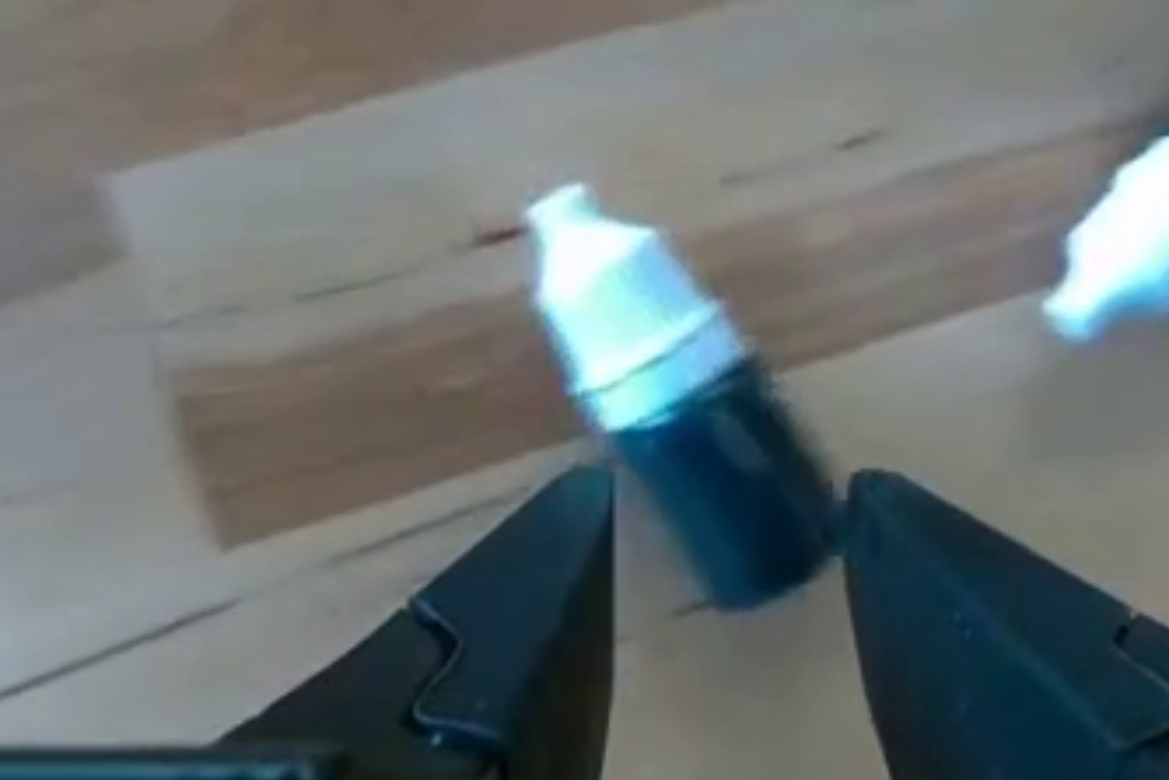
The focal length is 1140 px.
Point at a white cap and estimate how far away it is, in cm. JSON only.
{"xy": [631, 313], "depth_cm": 12.2}
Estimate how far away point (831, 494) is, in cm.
12.7
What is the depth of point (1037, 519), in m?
0.142
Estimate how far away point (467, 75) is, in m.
0.130
